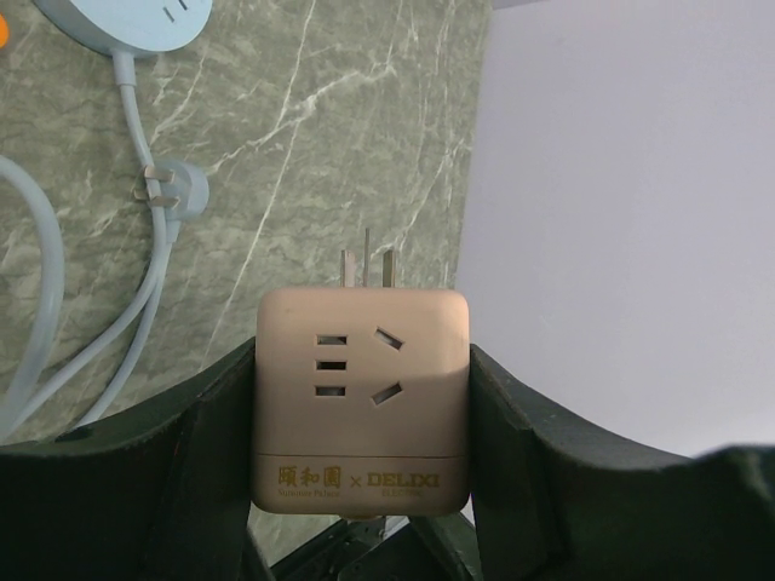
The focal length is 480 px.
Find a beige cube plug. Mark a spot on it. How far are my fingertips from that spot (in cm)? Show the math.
Where the fingertips would meet: pixel (367, 350), depth: about 14.9 cm
Beige cube plug: pixel (361, 412), depth: about 11.6 cm
Ahead = object depth - fingertip depth = 11.6 - 14.9 = -3.3 cm
Right of the fingertips: about 0.0 cm
Down from the fingertips: about 1.1 cm
Total distance = sqrt(ahead^2 + right^2 + down^2) = sqrt((-3.3)^2 + 0.0^2 + 1.1^2) = 3.5 cm
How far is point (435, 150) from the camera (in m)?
0.621
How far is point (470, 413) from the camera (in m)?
0.119
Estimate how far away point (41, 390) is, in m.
0.261
